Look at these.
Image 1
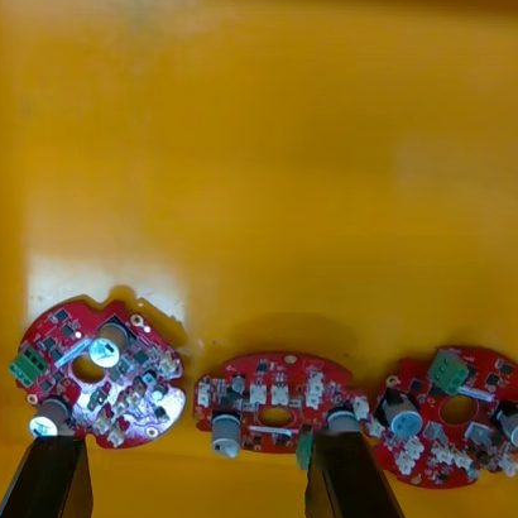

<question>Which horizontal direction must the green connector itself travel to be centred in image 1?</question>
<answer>Left</answer>
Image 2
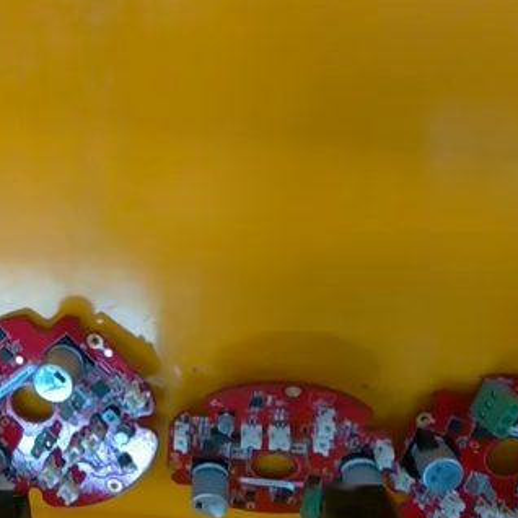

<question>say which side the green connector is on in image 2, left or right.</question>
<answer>Right</answer>
